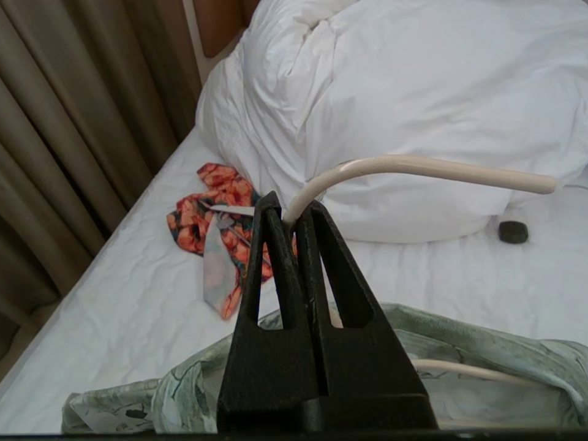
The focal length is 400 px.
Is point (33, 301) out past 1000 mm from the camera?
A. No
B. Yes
B.
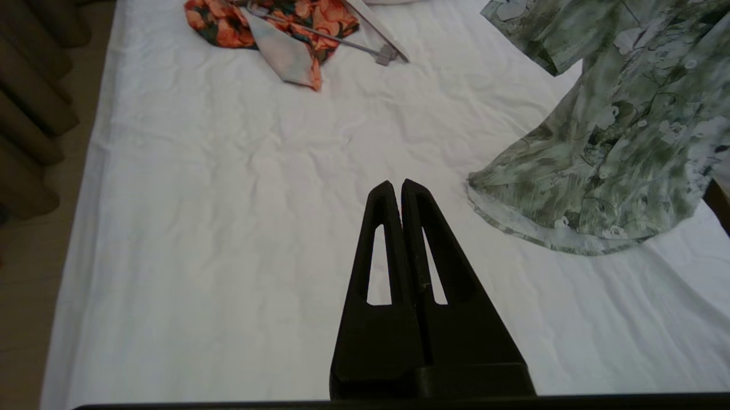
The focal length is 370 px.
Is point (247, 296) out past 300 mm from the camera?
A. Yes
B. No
A.
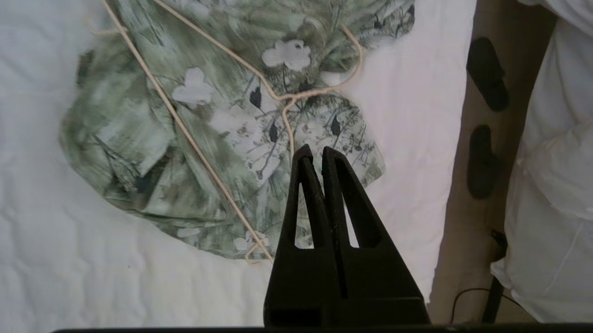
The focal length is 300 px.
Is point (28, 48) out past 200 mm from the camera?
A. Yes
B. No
A.
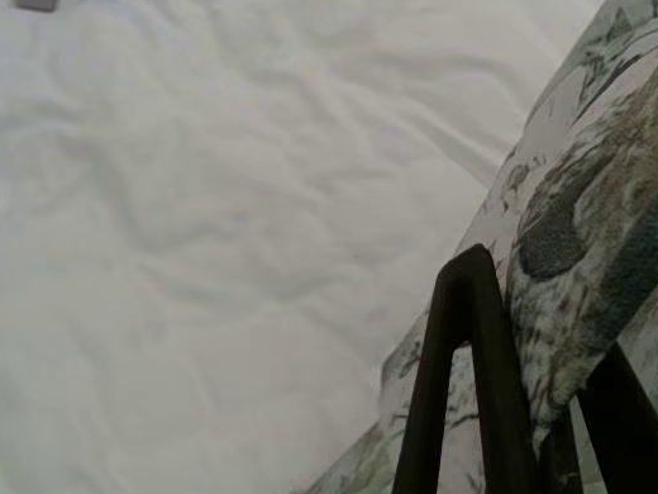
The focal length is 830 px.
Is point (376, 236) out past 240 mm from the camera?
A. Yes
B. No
A.
